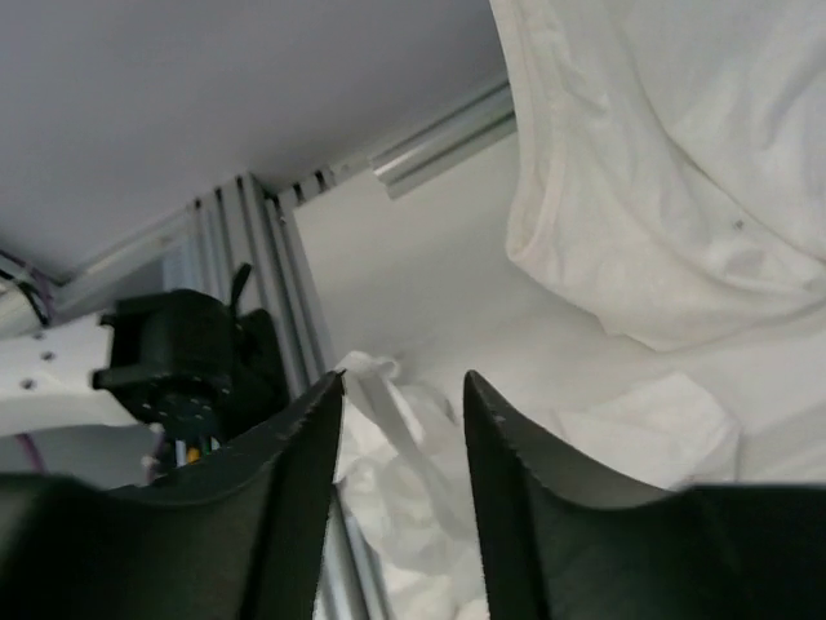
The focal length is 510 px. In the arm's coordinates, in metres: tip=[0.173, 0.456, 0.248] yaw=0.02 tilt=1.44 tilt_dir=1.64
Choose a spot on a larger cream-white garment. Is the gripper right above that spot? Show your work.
Larger cream-white garment: pixel (669, 207)
Spot straight below the gripper: (520, 516)
Error right in the image ~ 0.121 m
Error up in the image ~ 0.151 m
Image right, in the arm's axes = (cos(yaw), sin(yaw)) = (cos(0.02), sin(0.02)) = (1.000, 0.020)
Image up, in the arm's axes = (-sin(yaw), cos(yaw)) = (-0.020, 1.000)
Move = error right * image right + error up * image up = 0.121 * (1.000, 0.020) + 0.151 * (-0.020, 1.000) = (0.118, 0.153) m
New position = tip + move = (0.173, 0.456) + (0.118, 0.153) = (0.291, 0.609) m
Distance to move = sqrt(0.118**2 + 0.153**2) = 0.193 m
Lined up (within 0.02 m)? 0.193 >= 0.02, so no
